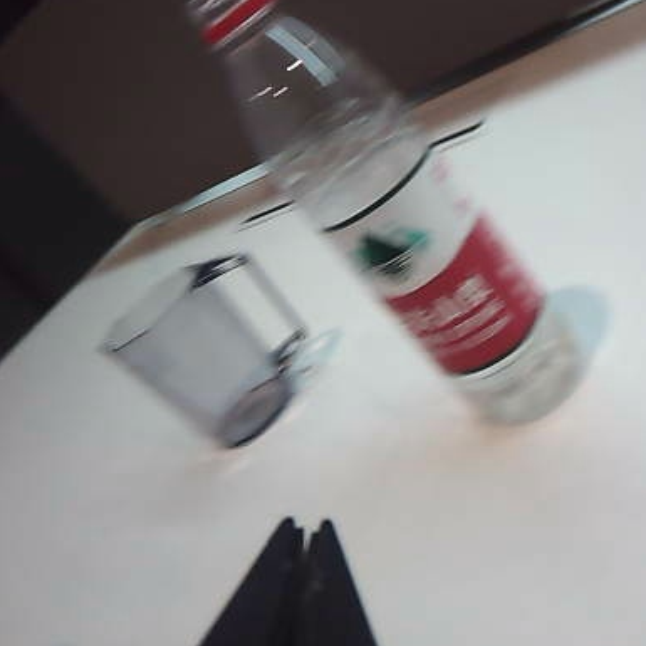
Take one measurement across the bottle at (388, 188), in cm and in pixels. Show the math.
Actual span ≈ 5.4 cm
Edge pixels: (331, 239), (432, 151)
Span in pixels = sqrt((432 - 331)^2 + (239 - 151)^2) = 134 px
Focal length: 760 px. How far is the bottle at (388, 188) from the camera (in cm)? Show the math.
Distance from the camera = focal length * actual span / span in pixels = 760 * 5.4 / 134 = 30.6 cm
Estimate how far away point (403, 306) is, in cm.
31.9
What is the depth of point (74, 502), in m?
0.597
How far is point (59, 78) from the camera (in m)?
1.083
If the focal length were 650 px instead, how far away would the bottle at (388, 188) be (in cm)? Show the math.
Distance from the camera = focal length * actual span / span in pixels = 650 * 5.4 / 134 = 26.2 cm
